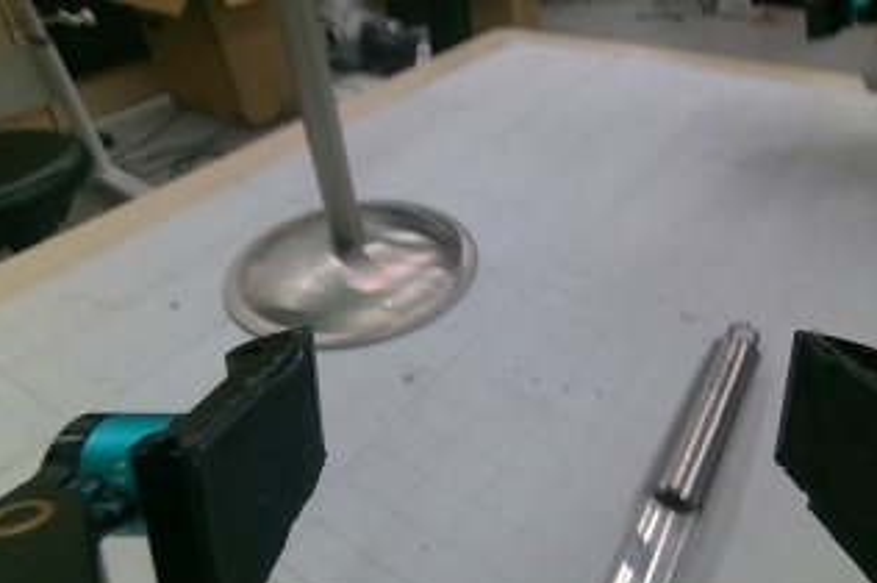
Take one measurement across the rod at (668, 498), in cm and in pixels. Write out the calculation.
Physical span ≈ 1.8 cm
Edges: (651, 491), (697, 510)
Span in the image = √((697 − 651)² + (510 − 491)²) = 50 px
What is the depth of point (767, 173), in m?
0.430
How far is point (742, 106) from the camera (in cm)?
52.1
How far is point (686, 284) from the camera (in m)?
0.336
